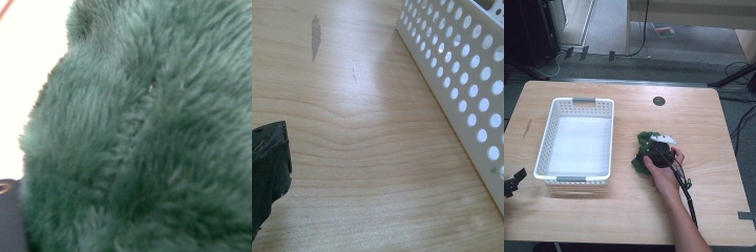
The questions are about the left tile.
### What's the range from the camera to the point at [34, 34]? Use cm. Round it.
16

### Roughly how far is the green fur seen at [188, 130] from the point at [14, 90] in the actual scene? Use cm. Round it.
12

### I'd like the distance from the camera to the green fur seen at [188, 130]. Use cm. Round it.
5

